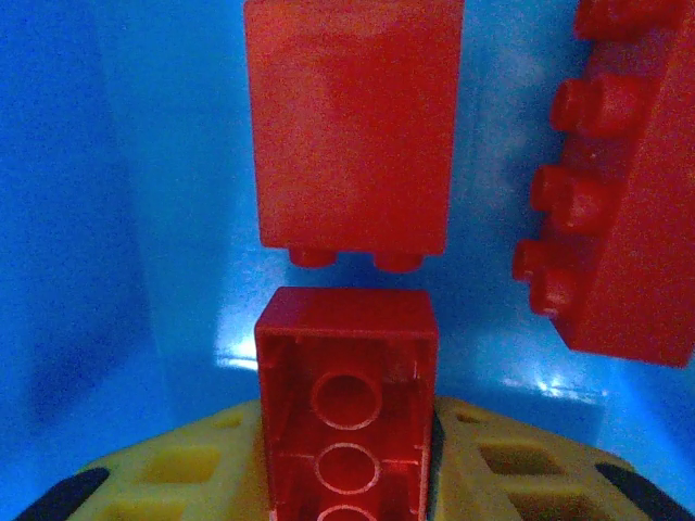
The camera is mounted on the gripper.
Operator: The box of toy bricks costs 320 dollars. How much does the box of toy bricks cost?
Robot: The box of toy bricks costs 320 dollars.
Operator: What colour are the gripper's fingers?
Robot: The gripper's fingers are yellow.
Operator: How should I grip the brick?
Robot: Firmly, by its flat opposite sides.
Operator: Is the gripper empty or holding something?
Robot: The gripper is holding a toy brick between its fingers.
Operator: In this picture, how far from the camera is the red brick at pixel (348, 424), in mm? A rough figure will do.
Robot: 78 mm.
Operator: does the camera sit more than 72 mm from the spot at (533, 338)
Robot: Yep.
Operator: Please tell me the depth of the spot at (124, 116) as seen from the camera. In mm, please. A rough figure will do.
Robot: 103 mm.
